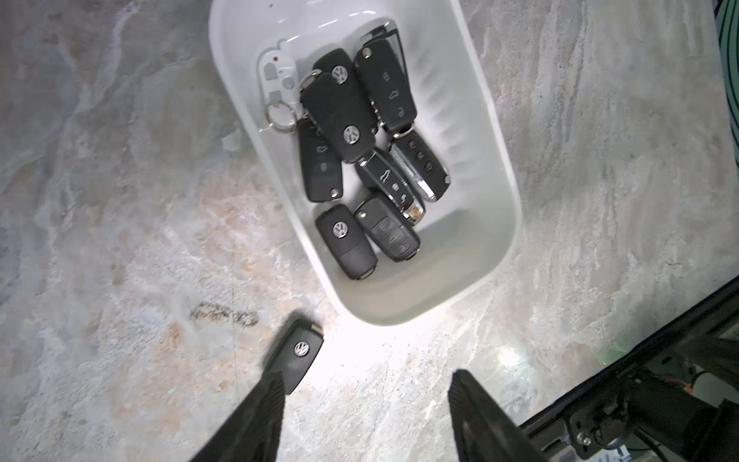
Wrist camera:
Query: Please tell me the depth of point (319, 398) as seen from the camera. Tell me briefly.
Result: I'd estimate 0.256 m.
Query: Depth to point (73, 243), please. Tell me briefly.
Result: 0.203 m from the camera.
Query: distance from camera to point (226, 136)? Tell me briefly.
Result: The camera is 0.216 m from point (226, 136).
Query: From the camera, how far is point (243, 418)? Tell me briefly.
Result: The depth is 0.070 m.
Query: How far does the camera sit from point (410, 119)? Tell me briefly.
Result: 0.211 m or so.
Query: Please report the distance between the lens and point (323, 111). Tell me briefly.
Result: Its depth is about 0.200 m.
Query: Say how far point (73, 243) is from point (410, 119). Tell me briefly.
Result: 0.282 m or so.
